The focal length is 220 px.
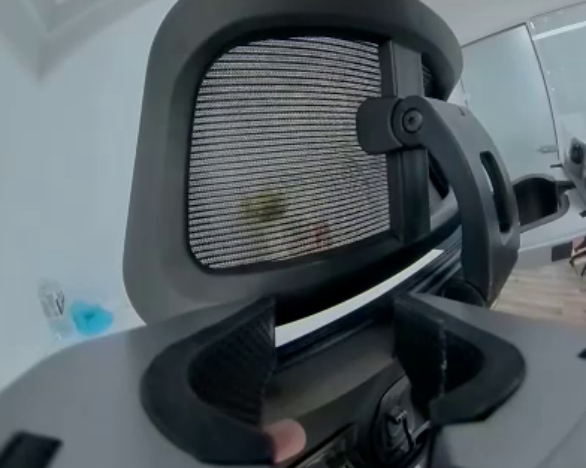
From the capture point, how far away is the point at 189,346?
6.2cm

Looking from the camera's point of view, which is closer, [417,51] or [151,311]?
[417,51]

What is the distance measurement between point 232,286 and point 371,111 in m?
0.107

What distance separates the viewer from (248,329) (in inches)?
3.15

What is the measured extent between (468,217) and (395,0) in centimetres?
12.1

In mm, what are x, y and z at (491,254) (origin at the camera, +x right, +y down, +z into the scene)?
(91, 15, 84)

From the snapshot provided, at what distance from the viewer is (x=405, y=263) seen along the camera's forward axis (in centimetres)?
11.4

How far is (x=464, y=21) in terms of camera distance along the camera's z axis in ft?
3.786

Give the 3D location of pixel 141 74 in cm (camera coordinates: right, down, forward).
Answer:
(-50.8, -46.9, 54.6)

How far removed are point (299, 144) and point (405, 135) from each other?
2.05 inches

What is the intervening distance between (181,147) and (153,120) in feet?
0.067

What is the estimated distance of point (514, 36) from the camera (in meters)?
0.945

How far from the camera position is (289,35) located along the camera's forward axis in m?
0.080

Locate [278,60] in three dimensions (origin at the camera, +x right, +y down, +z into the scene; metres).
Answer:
(-0.009, -0.080, 0.086)

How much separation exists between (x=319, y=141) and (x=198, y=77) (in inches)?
2.60

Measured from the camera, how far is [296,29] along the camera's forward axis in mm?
78

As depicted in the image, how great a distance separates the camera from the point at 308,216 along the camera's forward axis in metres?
0.109

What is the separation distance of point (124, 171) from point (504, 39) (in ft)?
9.830

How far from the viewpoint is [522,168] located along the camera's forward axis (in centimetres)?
150.4

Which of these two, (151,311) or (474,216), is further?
(151,311)
